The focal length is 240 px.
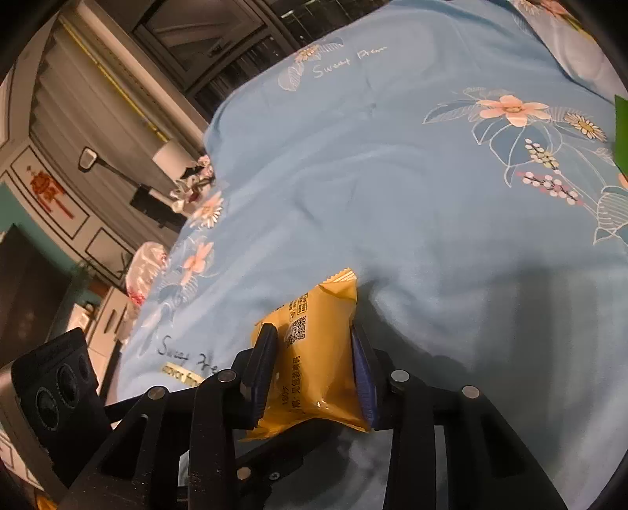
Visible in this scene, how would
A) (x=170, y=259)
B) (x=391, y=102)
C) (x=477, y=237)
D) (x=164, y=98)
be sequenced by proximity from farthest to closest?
(x=164, y=98) > (x=170, y=259) > (x=391, y=102) > (x=477, y=237)

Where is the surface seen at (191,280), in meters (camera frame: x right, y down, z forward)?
(-0.178, 0.018, 0.328)

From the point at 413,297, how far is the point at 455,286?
0.027 metres

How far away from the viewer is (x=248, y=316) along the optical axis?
20.8 cm

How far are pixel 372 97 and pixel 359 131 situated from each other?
0.459ft

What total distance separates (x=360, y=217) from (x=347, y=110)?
33.3 cm

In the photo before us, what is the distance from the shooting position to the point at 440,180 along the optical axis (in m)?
0.179

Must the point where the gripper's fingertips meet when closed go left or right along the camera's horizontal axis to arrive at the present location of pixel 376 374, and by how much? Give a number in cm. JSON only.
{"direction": "right", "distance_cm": 2.2}

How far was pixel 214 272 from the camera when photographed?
11.87 inches

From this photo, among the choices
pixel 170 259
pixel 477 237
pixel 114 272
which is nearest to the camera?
pixel 477 237

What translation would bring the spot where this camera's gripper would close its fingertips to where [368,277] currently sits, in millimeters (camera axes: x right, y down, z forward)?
(38, -30, 35)

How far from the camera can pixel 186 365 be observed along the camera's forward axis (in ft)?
0.705

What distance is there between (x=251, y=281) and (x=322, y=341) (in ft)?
0.500

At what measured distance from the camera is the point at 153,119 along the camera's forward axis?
2.958 ft

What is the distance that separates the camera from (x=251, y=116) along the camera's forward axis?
1.698 ft

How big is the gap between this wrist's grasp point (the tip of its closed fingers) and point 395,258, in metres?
0.078

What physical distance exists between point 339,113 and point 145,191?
121.0 cm

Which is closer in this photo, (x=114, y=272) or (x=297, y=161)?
(x=297, y=161)

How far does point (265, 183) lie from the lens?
382 millimetres

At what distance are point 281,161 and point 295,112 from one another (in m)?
0.176

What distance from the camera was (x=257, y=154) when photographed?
1.767ft

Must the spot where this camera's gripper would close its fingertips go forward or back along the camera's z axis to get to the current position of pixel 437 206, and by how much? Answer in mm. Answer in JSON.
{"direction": "forward", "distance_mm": 36}

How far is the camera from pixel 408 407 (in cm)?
6.0

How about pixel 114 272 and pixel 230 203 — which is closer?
pixel 230 203

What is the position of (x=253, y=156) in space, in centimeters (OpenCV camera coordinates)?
(-14.6, -27.8, 54.5)

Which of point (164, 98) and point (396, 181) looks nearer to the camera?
point (396, 181)

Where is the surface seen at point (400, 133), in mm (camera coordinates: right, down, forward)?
(114, -173, 262)
